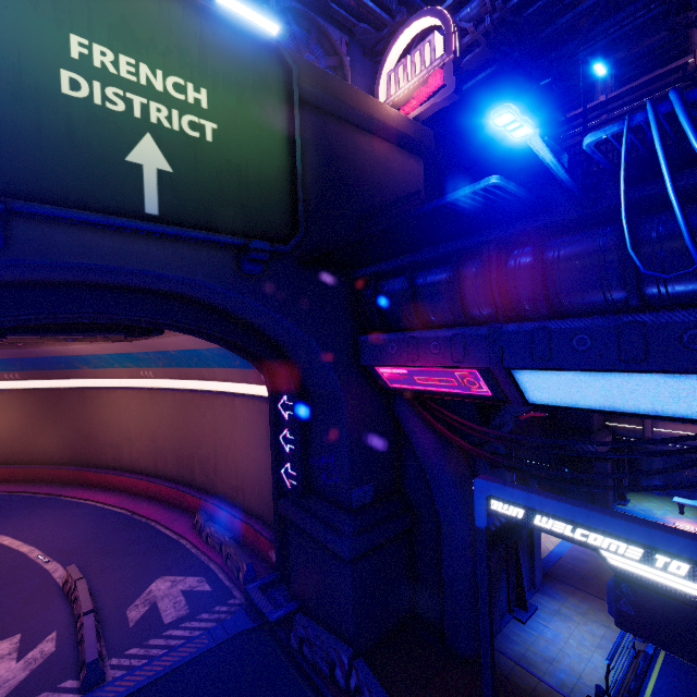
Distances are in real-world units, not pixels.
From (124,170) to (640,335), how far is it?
10.4m

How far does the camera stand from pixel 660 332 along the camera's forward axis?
5812 mm

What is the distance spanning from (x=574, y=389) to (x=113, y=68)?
458 inches

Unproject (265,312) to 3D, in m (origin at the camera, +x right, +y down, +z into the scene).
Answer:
(-2.42, -1.06, 10.11)

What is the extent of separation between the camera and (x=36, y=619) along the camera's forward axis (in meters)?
13.7

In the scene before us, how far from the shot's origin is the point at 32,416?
29172 mm

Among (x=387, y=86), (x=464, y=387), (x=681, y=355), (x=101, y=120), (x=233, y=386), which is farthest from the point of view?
(x=233, y=386)

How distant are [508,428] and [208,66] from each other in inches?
592

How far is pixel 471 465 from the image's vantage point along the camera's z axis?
13.0 meters

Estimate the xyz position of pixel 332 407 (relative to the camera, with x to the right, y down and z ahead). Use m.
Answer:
(-0.55, 2.06, 12.10)

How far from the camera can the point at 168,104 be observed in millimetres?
7770

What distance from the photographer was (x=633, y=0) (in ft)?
80.8

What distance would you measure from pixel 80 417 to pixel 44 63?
29.0 meters

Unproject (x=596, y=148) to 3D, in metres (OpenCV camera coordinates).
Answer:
(3.35, -2.71, 4.72)

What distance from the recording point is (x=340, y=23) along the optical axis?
15.3 m

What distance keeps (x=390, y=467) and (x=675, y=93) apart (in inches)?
461

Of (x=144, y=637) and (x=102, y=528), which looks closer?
(x=144, y=637)

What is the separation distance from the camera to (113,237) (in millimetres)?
7629

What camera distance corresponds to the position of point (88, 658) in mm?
10828

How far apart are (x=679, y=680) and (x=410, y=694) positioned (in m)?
7.95

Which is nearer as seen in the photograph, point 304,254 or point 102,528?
point 304,254

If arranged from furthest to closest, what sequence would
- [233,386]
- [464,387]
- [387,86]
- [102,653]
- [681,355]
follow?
[233,386]
[387,86]
[102,653]
[464,387]
[681,355]

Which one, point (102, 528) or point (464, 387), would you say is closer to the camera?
point (464, 387)
